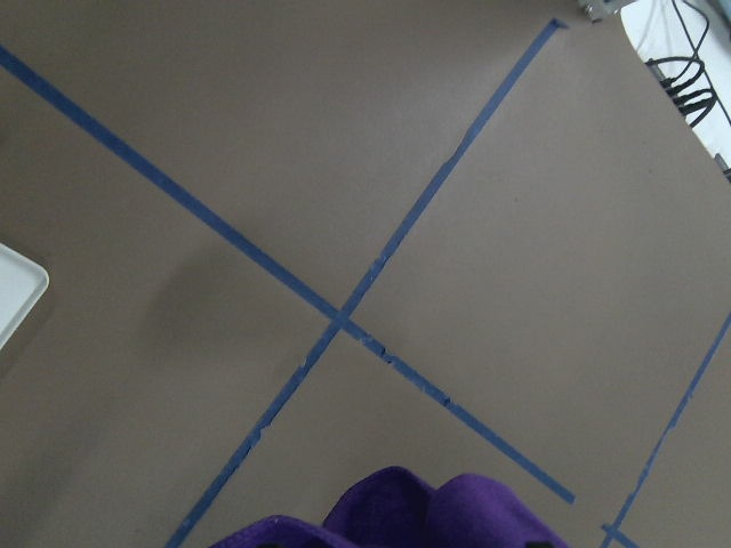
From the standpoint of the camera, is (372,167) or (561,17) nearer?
(372,167)

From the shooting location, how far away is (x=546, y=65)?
0.490 meters

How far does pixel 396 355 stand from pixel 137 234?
221 mm

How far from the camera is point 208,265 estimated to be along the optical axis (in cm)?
37.8

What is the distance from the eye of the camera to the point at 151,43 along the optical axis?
1.165 feet

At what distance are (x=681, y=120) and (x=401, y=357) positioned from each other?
1.339 feet

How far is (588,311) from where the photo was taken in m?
0.529

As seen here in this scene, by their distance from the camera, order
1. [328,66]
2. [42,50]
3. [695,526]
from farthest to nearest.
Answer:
[695,526] > [328,66] > [42,50]

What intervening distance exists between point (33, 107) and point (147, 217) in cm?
9.3

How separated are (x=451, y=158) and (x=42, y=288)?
1.056 ft

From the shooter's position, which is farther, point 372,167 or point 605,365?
point 605,365

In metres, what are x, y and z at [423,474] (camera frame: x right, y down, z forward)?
(0.050, 0.171, 0.462)

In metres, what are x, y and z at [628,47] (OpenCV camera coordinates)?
(0.263, -0.230, 0.530)

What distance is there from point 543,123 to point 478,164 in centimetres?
8.3

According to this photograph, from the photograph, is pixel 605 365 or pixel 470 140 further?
pixel 605 365

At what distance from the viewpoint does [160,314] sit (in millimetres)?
367

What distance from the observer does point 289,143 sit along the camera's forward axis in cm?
39.7

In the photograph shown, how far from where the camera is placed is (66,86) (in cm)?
33.7

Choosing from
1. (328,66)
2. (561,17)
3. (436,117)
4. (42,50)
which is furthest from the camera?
(561,17)

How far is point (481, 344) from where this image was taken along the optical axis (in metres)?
0.479

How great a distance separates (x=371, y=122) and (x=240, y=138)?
0.106m

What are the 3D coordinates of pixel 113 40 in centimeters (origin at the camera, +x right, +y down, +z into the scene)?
(-16.5, -15.5, 34.6)

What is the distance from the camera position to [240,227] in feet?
1.267
